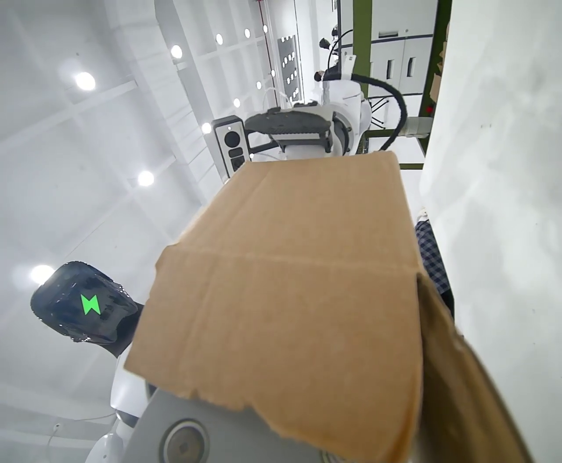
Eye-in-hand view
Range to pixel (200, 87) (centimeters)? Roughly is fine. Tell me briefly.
Pixel (200, 87) sits about 424 centimeters away.
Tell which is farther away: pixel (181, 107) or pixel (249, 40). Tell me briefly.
It's pixel (249, 40).
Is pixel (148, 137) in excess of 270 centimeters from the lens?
Yes
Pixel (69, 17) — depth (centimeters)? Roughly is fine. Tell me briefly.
It's about 270 centimeters away.
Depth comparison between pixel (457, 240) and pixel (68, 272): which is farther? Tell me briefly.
The more distant is pixel (68, 272).
